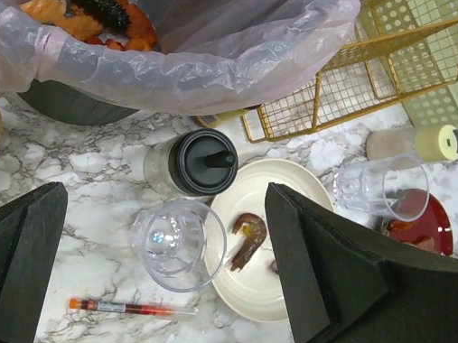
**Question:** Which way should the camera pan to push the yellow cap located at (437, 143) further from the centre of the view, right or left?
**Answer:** Left.

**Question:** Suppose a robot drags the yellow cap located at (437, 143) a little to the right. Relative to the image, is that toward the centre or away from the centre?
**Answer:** Away from the centre.

